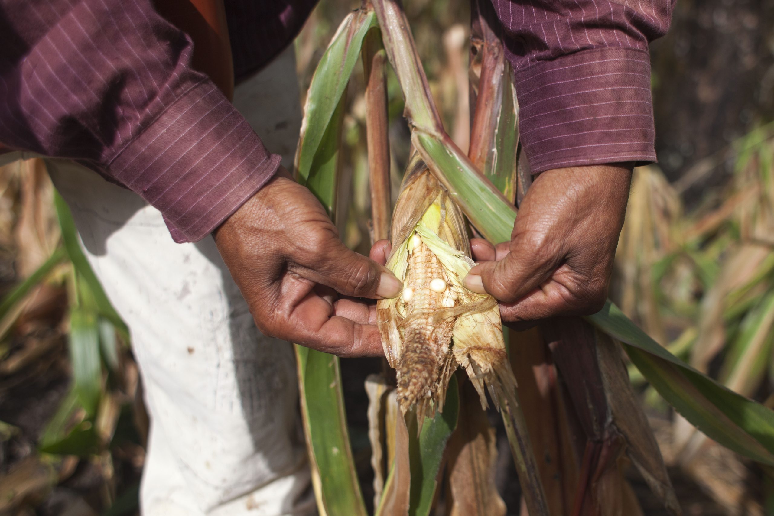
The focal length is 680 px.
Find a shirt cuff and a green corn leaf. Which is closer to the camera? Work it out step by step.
Shirt cuff: pixel (196, 163), depth ~ 46.7 cm
Green corn leaf: pixel (330, 86), depth ~ 59.2 cm
Depths: 46.7 < 59.2
Closer to the camera: shirt cuff
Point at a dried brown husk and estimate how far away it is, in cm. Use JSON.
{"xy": [437, 323], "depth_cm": 49.1}
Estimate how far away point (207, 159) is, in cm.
46.6
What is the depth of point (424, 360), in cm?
46.5
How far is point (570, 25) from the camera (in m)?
0.474
